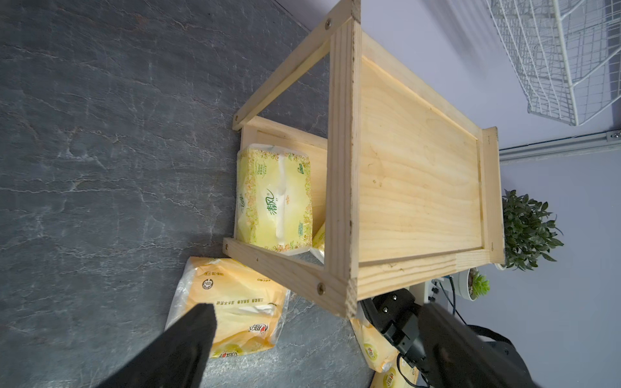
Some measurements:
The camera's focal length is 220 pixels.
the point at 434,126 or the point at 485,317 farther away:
The point at 485,317
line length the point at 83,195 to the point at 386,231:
29.3 cm
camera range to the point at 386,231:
17.1 cm
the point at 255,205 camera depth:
25.8 cm
